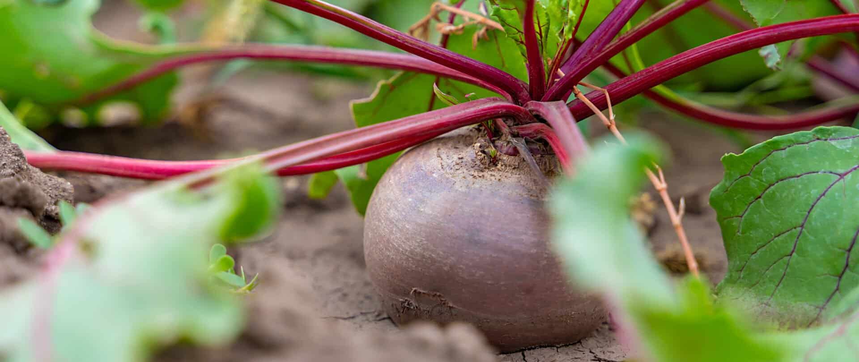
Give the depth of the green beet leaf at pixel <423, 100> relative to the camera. 0.379 m
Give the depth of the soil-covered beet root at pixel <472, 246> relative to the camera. 0.297 m
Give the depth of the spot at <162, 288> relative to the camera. 0.202 m
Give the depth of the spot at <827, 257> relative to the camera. 0.291 m
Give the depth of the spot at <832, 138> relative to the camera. 0.308 m
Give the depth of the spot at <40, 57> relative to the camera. 0.425 m
